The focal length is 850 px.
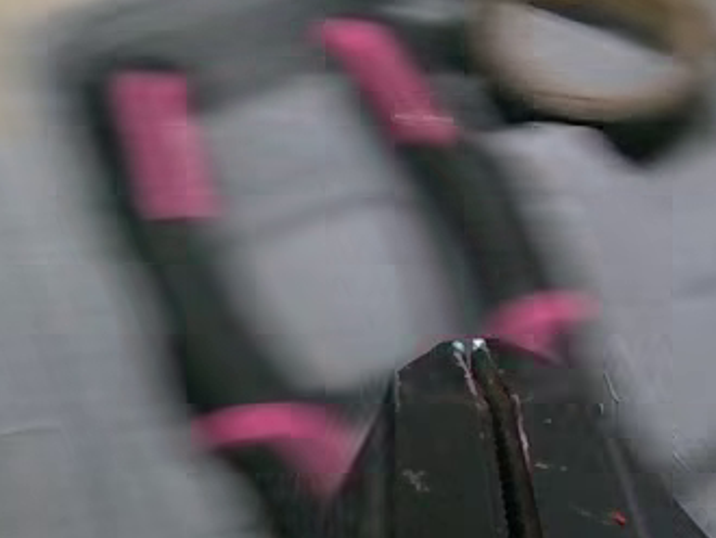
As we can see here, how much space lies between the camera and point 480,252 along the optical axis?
12.9 centimetres

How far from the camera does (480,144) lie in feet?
0.46

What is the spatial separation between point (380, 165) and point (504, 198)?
0.067ft

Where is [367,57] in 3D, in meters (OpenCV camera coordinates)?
(0.002, -0.036, 0.147)

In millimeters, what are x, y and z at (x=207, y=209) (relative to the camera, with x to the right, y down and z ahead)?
(-23, -9, 129)

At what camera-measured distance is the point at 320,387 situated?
115 mm

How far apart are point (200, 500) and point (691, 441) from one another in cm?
6.5

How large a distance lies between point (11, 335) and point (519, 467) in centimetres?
7.9

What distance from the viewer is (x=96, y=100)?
5.23 inches

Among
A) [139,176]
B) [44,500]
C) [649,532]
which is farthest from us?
[139,176]

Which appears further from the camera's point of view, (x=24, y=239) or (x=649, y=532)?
(x=24, y=239)

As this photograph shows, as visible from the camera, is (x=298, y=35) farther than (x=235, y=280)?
Yes

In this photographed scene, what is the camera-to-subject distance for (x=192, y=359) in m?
0.12

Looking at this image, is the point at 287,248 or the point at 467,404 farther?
the point at 287,248

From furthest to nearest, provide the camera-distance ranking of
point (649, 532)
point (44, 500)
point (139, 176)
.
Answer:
point (139, 176), point (44, 500), point (649, 532)

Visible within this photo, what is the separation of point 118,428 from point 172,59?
0.206 feet

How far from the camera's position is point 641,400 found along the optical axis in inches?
4.55

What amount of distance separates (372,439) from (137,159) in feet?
0.23

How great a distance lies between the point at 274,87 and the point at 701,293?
0.08 meters

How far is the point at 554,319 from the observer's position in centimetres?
12.3

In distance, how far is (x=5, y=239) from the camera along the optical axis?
0.406ft

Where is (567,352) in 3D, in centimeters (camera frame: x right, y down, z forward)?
(3.0, 1.2, 12.0)

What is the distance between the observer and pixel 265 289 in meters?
0.12
